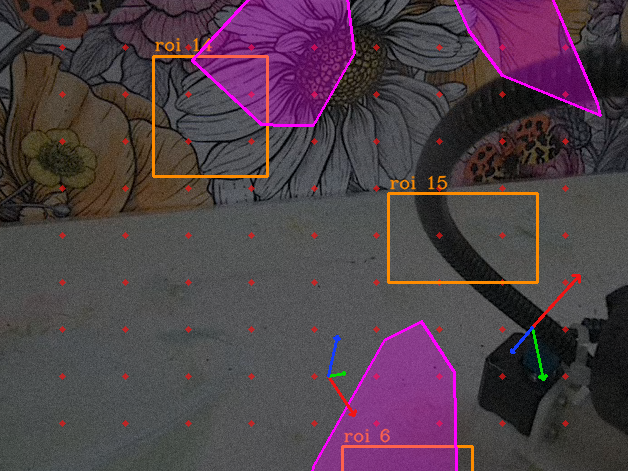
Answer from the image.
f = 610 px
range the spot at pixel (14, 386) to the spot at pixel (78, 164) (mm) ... 263
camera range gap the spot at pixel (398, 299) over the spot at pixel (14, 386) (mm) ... 94
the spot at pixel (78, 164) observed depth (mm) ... 653
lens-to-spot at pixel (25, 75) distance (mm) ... 606
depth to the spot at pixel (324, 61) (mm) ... 670
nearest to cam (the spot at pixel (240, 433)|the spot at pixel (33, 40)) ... spot at pixel (240, 433)
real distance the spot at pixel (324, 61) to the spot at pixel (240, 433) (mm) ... 398
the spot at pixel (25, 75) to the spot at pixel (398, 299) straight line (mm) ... 376
